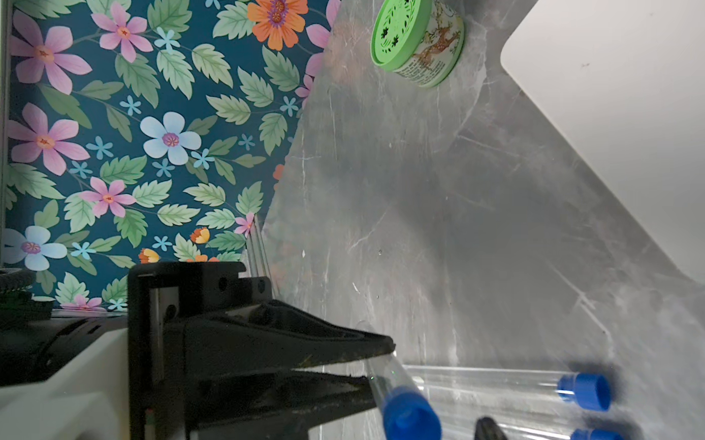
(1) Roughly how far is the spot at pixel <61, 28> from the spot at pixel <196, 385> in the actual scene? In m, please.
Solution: About 0.611 m, straight-line.
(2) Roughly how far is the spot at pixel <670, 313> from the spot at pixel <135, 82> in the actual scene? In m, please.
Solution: About 0.702 m, straight-line.
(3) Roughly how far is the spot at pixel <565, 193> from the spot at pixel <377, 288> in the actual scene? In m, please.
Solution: About 0.180 m, straight-line.
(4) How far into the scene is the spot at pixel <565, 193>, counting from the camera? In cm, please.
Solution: The camera is 18.7 cm from the spot at pixel <565, 193>.
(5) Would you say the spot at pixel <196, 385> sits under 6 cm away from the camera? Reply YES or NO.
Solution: NO.
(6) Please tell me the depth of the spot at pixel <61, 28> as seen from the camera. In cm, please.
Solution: It's about 53.7 cm away.
